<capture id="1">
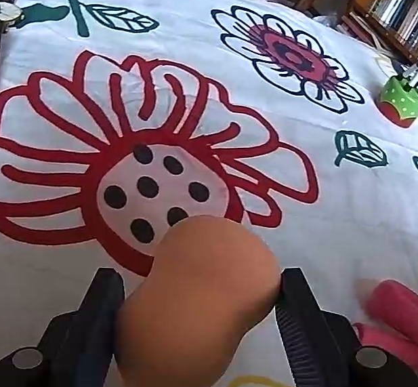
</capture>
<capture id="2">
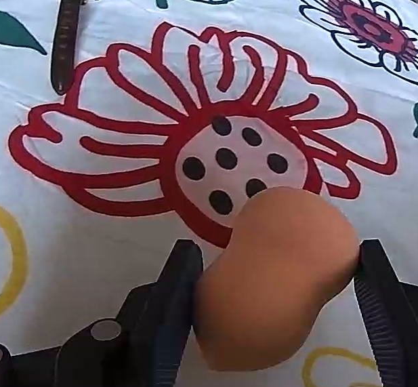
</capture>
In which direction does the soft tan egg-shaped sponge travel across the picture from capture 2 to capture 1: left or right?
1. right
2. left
2
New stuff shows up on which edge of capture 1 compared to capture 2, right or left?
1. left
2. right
2
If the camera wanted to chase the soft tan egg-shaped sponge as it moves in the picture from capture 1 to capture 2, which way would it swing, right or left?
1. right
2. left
1
